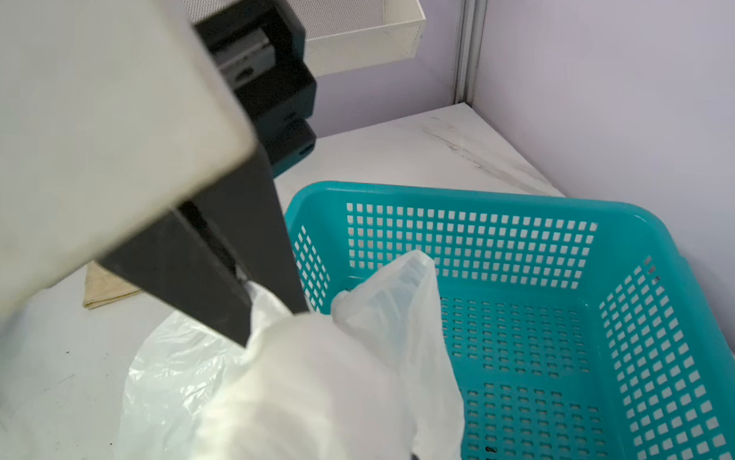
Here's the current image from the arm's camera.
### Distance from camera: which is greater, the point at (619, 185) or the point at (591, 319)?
the point at (619, 185)

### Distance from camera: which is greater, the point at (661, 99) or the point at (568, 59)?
the point at (568, 59)

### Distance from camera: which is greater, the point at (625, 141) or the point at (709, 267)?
the point at (625, 141)

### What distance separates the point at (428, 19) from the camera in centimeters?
66.2 centimetres

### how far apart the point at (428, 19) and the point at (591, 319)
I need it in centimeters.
50.7 centimetres

